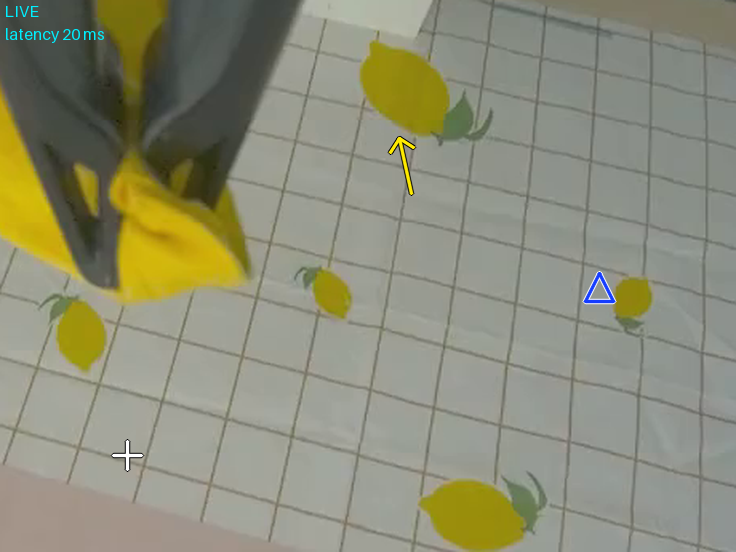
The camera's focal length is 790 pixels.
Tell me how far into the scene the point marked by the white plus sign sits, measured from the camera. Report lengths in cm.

54.8cm

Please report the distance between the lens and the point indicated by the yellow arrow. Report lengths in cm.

71.8cm

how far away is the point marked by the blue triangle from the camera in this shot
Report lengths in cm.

69.9cm

